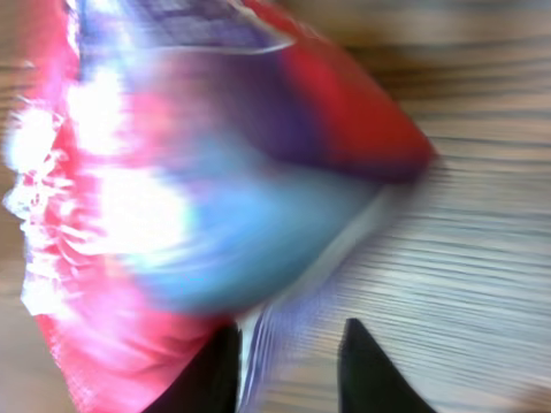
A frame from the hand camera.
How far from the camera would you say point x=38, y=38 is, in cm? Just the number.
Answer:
19.6
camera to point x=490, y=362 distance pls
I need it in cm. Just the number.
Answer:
15.4
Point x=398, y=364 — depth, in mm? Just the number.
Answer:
177
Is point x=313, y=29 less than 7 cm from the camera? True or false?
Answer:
False.
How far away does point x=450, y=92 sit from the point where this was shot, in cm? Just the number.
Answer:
12.1
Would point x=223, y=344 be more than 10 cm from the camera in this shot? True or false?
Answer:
False.
